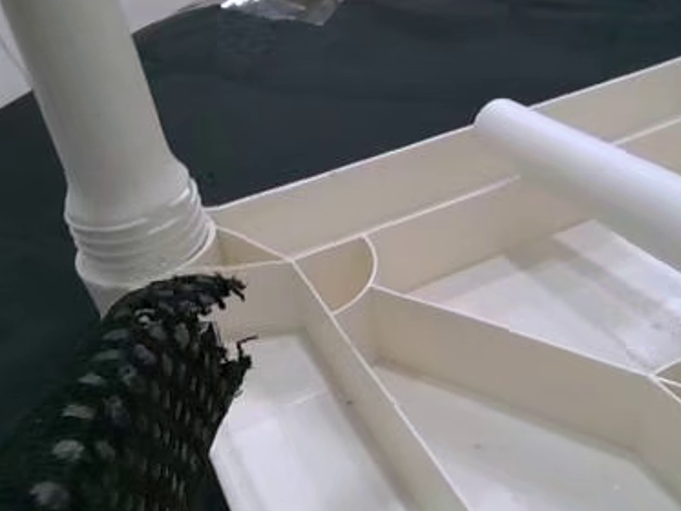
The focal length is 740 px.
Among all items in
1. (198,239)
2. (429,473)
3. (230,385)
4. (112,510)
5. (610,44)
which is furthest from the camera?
(610,44)

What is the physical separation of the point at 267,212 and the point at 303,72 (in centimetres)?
24.6

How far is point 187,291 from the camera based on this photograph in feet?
0.311

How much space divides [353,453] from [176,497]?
0.532 feet

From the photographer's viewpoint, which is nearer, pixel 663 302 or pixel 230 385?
pixel 230 385

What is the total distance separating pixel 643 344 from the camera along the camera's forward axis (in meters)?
0.255

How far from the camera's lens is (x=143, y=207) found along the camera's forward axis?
0.867 ft

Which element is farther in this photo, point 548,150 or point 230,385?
point 548,150

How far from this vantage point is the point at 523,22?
1.839 feet

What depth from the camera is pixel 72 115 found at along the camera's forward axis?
0.818ft

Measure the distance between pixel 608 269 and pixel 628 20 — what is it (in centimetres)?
32.7

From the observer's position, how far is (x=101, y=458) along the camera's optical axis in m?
0.068

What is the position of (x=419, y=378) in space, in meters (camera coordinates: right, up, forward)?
(0.028, -0.043, 0.257)

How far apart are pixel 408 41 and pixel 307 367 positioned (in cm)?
35.1

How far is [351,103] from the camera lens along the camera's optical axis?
46.9 centimetres

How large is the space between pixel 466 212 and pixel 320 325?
78mm

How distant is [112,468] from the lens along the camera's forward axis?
68 millimetres

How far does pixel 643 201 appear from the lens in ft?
0.734

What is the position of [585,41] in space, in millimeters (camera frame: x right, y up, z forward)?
(175, 154, 515)

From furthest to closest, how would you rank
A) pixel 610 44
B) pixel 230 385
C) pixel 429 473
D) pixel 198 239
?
pixel 610 44 → pixel 198 239 → pixel 429 473 → pixel 230 385

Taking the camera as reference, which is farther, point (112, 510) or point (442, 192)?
point (442, 192)

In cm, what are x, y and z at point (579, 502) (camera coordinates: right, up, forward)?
(6.9, -7.1, 20.8)
